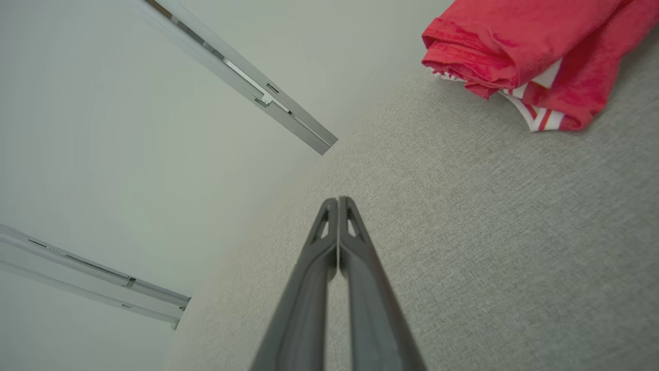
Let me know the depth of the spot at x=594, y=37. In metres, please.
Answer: ~0.15 m.
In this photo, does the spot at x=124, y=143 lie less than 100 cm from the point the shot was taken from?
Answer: Yes.
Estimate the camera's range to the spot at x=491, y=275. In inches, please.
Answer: ~6 in.
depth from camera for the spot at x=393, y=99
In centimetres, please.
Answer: ~37 cm.
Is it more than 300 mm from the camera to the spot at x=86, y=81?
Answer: Yes.
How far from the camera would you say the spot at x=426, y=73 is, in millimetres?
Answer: ~339 mm.
